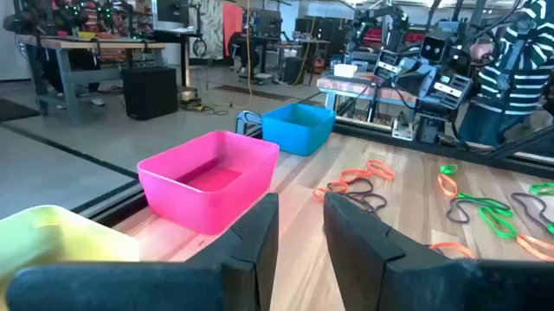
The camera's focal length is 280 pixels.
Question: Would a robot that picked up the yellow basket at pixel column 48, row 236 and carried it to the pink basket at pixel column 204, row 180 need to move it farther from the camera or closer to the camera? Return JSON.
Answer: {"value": "farther"}

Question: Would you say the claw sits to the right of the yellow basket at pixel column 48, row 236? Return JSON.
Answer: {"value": true}

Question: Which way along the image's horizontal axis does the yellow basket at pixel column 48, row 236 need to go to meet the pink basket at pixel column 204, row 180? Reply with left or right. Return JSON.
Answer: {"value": "right"}

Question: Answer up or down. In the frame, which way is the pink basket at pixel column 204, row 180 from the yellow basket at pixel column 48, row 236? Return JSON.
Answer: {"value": "up"}

